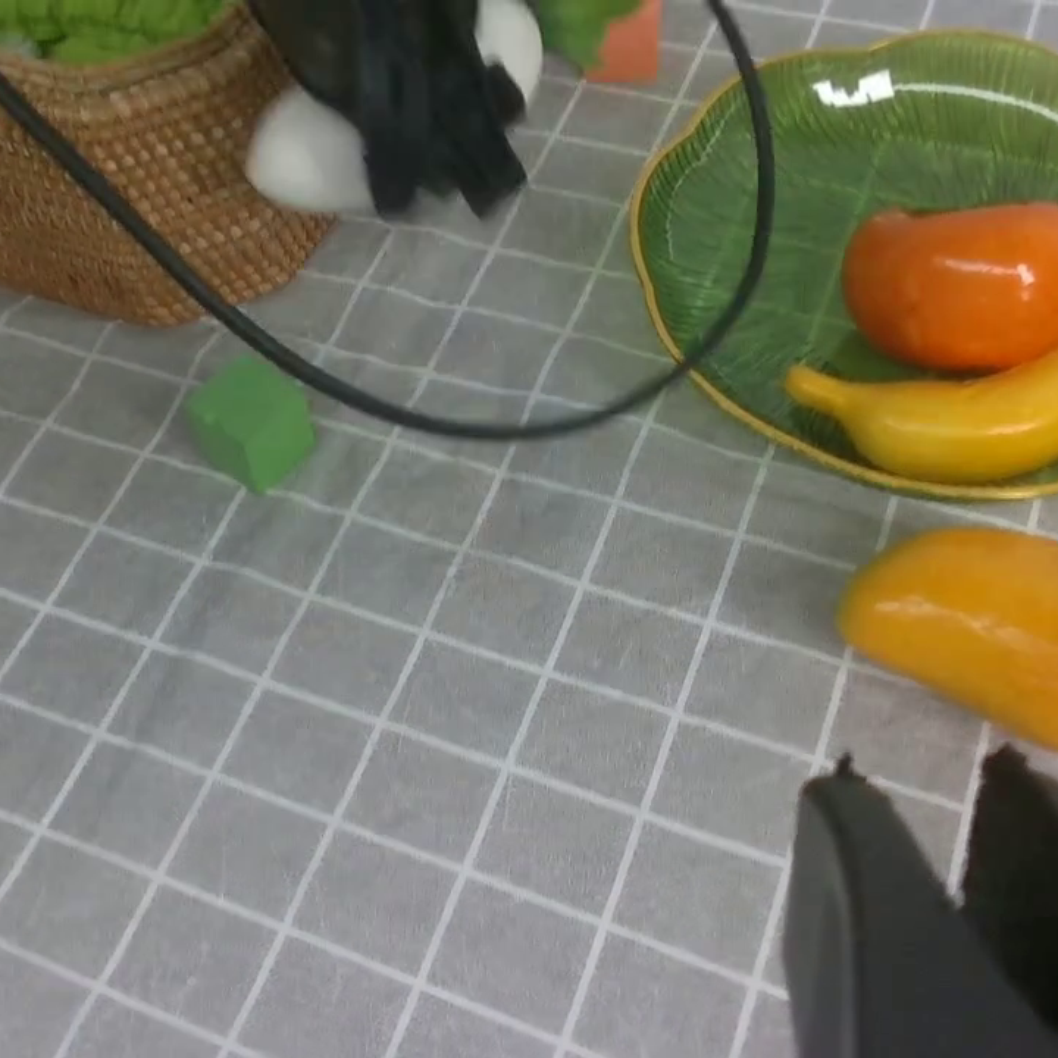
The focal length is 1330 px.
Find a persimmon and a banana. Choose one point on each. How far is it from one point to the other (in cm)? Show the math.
Persimmon: at (966, 276), depth ≈ 47.8 cm
Banana: at (972, 431), depth ≈ 47.6 cm
Difference across the image ≈ 5.5 cm
Depth difference = 47.8 - 47.6 = 0.2 cm
Total distance = sqrt(difference across the image^2 + depth difference^2) = sqrt(5.5^2 + 0.2^2) = 5.5 cm
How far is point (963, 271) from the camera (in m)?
0.479
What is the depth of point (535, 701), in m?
0.476
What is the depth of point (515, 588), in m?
0.503
